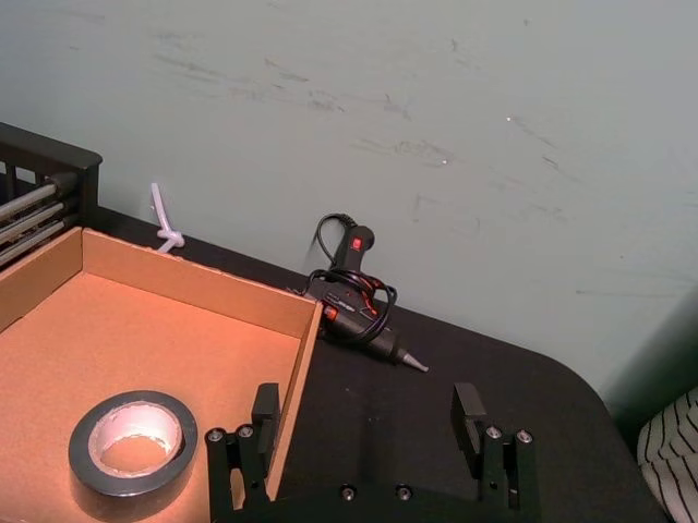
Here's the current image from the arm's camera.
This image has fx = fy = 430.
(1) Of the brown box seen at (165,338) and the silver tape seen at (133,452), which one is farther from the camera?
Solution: Farther: the brown box
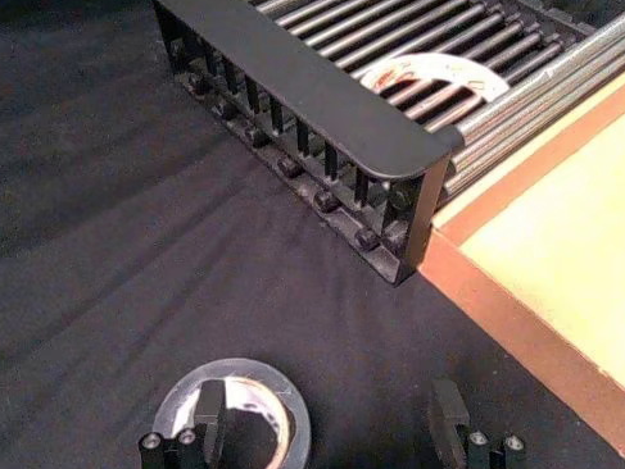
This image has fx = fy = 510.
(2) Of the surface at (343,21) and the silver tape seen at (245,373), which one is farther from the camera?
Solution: Farther: the surface at (343,21)
